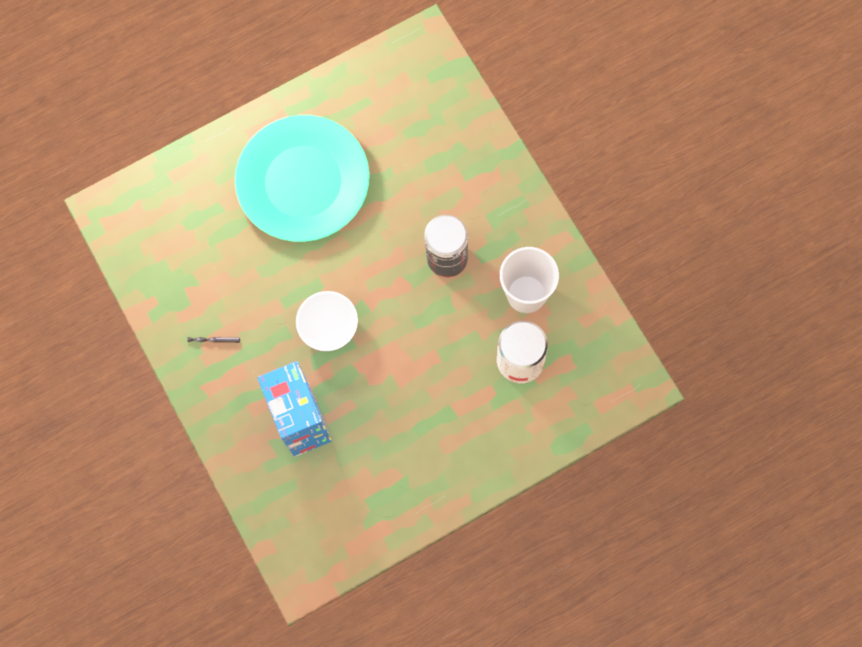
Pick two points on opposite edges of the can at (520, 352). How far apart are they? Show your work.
True size ≈ 7.2 cm
Edge pixels: (497, 352), (545, 352)
Size in the image = 545 - 497 = 48 px
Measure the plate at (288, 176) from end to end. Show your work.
True size ≈ 21.5 cm
Edge pixels: (236, 173), (368, 182)
Size in the image = sqrt((368 - 236)^2 + (182 - 173)^2) = 132 px
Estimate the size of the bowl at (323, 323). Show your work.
True size ≈ 9.4 cm
Edge pixels: (305, 342), (348, 299)
Size in the image = sqrt((348 - 305)^2 + (342 - 299)^2) = 61 px
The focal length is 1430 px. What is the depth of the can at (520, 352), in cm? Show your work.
Distance from the camera = focal length * true size / size in the image = 1430 * 7.2 / 48 = 214.5 cm
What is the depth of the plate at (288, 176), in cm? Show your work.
Distance from the camera = focal length * true size / size in the image = 1430 * 21.5 / 132 = 232.9 cm
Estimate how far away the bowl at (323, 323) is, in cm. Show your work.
Distance from the camera = focal length * true size / size in the image = 1430 * 9.4 / 61 = 220.4 cm
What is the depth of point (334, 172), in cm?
233.8
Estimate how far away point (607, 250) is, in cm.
324.8
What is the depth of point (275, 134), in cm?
234.6
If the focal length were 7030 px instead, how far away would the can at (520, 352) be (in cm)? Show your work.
Distance from the camera = focal length * true size / size in the image = 7030 * 7.2 / 48 = 1054.5 cm
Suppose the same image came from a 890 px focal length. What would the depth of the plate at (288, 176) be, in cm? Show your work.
Distance from the camera = focal length * true size / size in the image = 890 * 21.5 / 132 = 145.0 cm
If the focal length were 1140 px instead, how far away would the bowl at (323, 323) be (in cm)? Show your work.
Distance from the camera = focal length * true size / size in the image = 1140 * 9.4 / 61 = 175.7 cm
